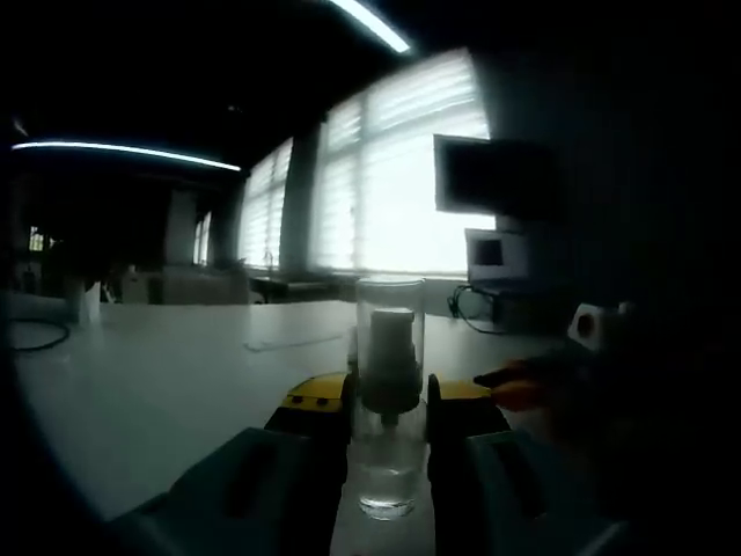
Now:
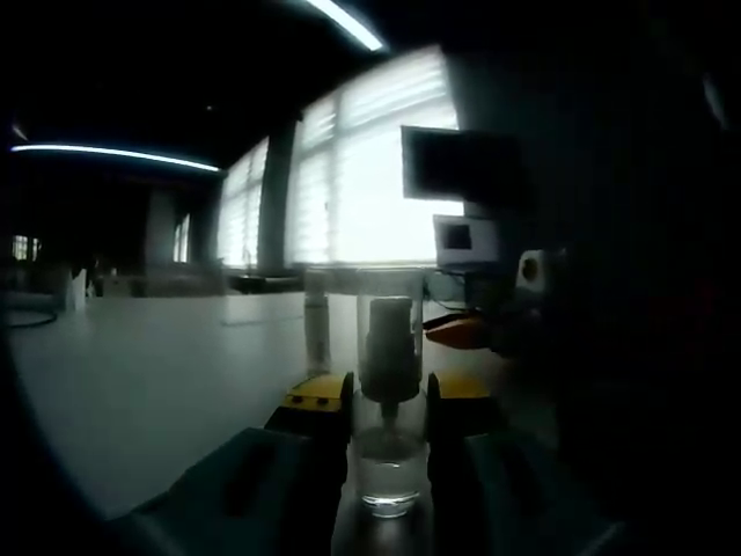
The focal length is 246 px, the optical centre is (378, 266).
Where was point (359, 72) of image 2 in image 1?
[385, 74]
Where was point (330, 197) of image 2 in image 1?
[356, 202]
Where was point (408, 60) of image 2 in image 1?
[435, 63]
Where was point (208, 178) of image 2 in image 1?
[230, 177]
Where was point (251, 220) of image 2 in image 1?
[274, 222]
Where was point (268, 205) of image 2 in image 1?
[291, 207]
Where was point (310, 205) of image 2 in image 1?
[336, 209]
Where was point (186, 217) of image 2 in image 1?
[208, 215]
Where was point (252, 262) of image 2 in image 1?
[274, 264]
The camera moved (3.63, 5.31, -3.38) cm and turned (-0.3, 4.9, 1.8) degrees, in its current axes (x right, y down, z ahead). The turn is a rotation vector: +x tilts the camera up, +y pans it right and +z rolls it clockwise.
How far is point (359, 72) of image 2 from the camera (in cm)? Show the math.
Same point in image 1: (385, 74)
Lens distortion: too large to triangulate
Estimated depth ~ 191.7 cm
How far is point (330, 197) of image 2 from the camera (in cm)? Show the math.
Same point in image 1: (356, 202)
Lens distortion: small
Corrected for the turn = (356, 202) rotated by (0.3, -4.9, -1.8) degrees = (332, 201)
Disparity in y = 201 - 197 = 4 px, too small to triangulate
Estimated depth ~ 203.2 cm
